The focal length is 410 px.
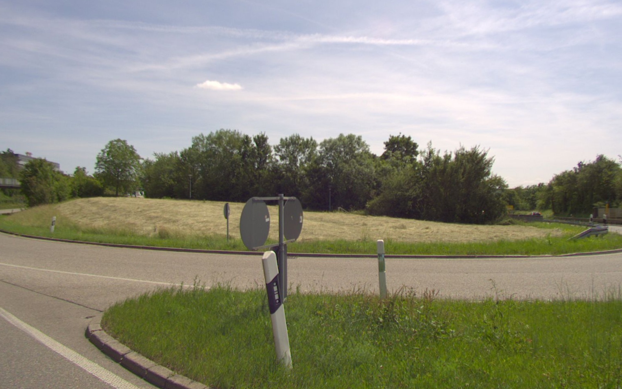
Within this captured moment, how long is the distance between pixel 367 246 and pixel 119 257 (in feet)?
25.8

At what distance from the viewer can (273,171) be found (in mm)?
59168

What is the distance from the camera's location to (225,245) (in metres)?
14.3

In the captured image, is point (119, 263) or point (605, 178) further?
point (605, 178)

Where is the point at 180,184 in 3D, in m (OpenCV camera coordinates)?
(-24.95, -1.88, 77.31)

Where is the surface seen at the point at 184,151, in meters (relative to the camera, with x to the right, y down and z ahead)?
(-23.86, -7.94, 76.96)

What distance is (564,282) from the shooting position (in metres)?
8.63

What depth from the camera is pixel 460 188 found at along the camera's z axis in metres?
41.4

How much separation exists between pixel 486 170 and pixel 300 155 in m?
28.8

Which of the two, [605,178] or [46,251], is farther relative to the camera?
[605,178]

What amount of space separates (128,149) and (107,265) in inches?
2759

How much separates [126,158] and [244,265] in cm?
6904

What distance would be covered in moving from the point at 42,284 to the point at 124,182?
232 ft

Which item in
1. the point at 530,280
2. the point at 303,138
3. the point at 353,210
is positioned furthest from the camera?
the point at 303,138

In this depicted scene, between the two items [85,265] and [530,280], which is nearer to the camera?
[530,280]

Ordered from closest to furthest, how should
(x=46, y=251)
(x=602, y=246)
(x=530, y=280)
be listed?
(x=530, y=280) → (x=46, y=251) → (x=602, y=246)

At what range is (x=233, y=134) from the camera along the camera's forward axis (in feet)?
215

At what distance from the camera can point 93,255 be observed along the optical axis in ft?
42.9

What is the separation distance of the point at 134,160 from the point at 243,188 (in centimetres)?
2583

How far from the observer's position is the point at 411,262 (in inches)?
458

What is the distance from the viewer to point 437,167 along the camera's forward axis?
4083 cm

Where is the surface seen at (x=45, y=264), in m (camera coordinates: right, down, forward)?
(-7.15, 1.84, 10.87)

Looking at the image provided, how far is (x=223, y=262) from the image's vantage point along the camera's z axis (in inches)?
443
